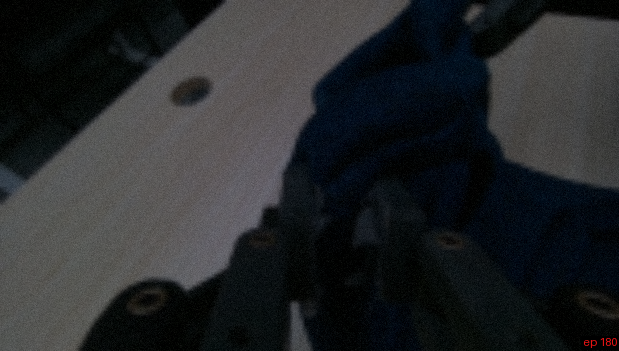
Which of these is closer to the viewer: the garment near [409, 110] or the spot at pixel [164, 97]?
The garment near [409, 110]
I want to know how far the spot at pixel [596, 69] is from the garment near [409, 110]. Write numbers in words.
Thirty-four centimetres
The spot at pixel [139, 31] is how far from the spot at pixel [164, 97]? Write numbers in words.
One hundred sixty-three centimetres
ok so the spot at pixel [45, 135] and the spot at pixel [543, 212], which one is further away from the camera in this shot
The spot at pixel [45, 135]
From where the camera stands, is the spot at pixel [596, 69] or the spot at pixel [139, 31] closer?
The spot at pixel [596, 69]
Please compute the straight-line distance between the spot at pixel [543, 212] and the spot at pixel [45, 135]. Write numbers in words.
One hundred seventy-five centimetres
